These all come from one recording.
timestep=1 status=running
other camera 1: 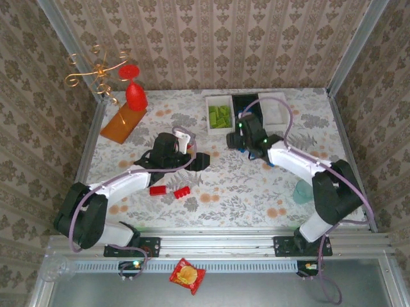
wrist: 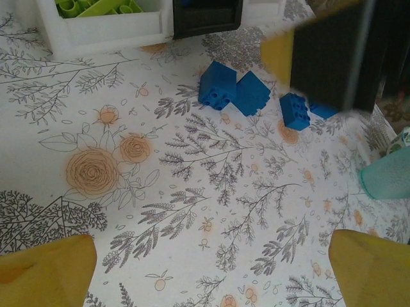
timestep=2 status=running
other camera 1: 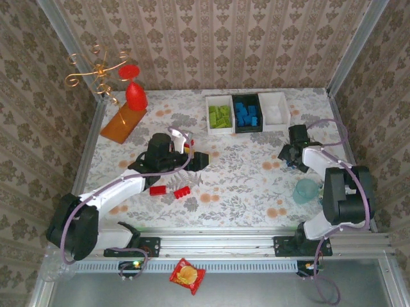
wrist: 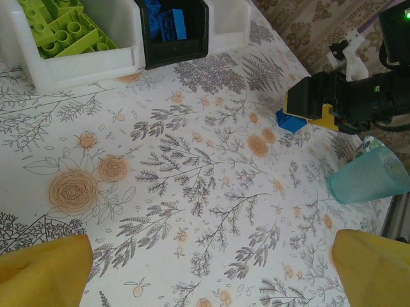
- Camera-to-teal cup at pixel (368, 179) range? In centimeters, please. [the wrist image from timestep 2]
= 37.2
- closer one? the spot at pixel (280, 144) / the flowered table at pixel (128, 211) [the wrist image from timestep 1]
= flowered table at pixel (128, 211)
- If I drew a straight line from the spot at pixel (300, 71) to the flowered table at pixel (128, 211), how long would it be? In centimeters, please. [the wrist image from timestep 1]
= 16.2
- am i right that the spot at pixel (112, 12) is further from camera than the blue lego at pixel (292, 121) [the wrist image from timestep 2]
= no
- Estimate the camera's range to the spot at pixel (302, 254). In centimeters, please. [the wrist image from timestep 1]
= 27.8
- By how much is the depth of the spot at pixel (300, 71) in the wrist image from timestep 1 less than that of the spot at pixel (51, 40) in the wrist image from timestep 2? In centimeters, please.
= 10.3
